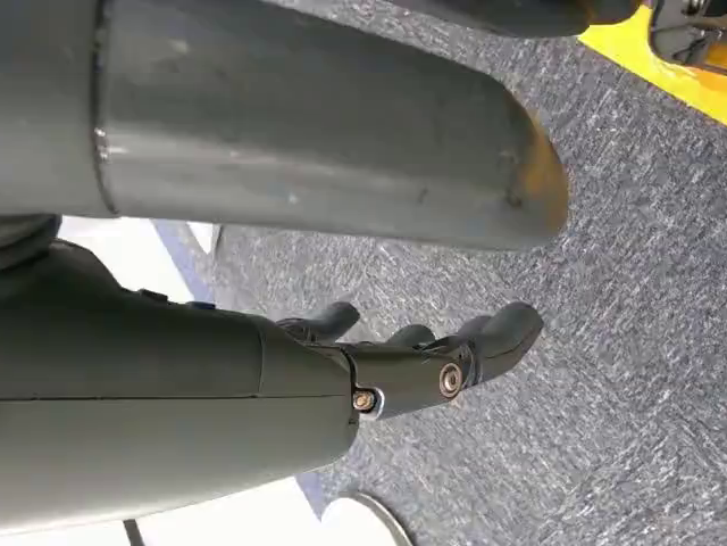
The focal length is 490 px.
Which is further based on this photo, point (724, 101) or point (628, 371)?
point (628, 371)

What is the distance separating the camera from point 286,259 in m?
1.067

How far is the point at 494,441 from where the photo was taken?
73.1cm

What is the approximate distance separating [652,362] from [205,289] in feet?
3.768

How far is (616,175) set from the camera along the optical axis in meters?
0.536

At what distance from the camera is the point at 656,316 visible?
0.527 meters

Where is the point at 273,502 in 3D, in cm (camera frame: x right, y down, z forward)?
(-21.6, 55.4, 120.1)

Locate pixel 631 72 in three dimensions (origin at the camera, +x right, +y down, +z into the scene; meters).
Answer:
(0.289, -0.217, 0.507)

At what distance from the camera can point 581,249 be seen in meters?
0.581

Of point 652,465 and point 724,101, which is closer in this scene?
point 724,101

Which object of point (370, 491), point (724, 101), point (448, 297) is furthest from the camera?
point (370, 491)

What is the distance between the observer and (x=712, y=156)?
46.1cm

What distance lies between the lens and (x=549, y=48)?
1.874 ft

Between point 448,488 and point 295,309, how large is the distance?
480 mm

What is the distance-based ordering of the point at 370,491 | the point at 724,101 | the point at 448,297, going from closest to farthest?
the point at 724,101 < the point at 448,297 < the point at 370,491

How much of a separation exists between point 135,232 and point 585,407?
1.377m

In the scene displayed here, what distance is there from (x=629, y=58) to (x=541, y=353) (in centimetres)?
37.0

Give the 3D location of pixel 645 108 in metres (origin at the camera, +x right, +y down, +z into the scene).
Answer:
(0.302, -0.176, 0.501)

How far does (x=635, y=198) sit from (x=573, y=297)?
142mm

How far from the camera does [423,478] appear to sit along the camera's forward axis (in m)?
0.862

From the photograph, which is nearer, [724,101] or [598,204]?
[724,101]

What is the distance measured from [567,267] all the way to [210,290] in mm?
1021

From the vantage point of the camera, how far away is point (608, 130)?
1.753 feet
